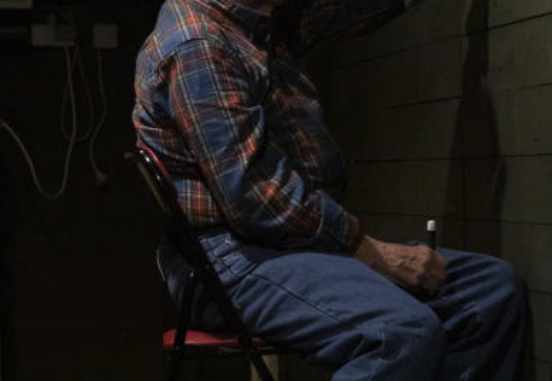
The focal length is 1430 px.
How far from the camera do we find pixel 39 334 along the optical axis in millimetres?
5304

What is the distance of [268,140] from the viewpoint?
2.71 metres

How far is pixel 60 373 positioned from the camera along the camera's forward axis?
209 inches

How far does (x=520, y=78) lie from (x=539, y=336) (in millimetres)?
519

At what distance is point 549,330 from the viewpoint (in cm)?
280

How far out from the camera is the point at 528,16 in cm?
283

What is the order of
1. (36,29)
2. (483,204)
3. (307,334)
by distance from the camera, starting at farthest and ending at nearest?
(36,29), (483,204), (307,334)

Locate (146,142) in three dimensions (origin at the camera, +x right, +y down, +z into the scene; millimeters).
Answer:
(-249, -92, 2789)

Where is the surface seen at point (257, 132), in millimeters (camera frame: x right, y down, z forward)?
(-33, -104, 2601)

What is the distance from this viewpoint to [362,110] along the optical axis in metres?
3.98

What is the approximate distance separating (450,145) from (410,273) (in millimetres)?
637

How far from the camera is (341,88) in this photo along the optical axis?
4.23 meters

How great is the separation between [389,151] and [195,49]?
1174mm

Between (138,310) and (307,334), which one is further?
(138,310)

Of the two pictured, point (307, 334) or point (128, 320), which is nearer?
point (307, 334)

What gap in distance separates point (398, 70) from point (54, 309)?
2143mm

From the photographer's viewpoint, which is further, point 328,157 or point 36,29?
point 36,29

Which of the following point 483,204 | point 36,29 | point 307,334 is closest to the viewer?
point 307,334

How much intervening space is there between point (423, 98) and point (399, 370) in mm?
1138

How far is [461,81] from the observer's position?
3.19 metres

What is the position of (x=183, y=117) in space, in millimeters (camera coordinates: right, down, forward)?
(-169, -134, 2642)

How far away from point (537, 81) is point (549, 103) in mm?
73

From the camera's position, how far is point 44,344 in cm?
530
